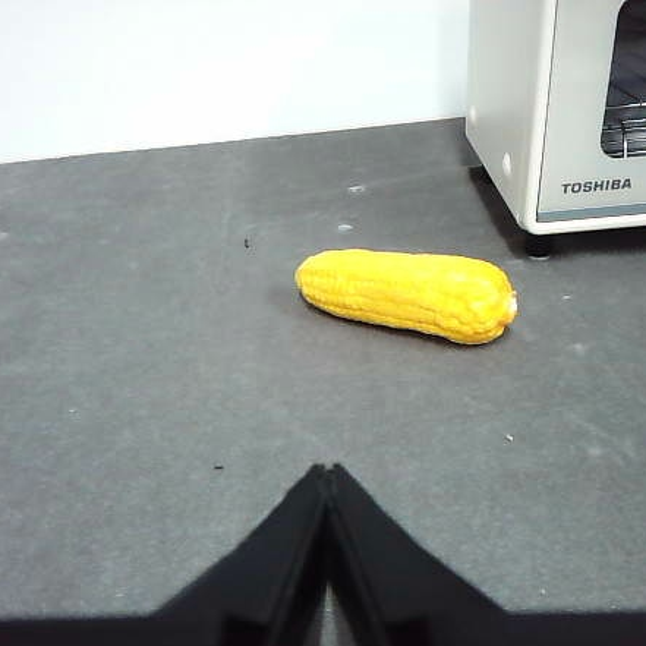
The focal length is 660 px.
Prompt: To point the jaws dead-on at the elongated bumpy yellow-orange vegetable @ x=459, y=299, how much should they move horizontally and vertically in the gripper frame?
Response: Right by 6.8 centimetres / down by 2.3 centimetres

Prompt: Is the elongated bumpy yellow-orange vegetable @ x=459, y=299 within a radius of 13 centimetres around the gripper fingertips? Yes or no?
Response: No

